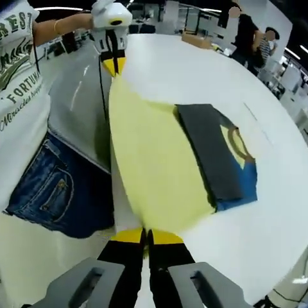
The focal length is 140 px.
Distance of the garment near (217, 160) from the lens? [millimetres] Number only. 313
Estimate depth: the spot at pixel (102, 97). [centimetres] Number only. 41.5
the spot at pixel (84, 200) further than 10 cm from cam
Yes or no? Yes
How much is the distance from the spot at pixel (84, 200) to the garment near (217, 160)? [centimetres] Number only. 32.2
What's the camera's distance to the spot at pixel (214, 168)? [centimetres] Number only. 30.0
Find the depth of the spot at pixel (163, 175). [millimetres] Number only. 266
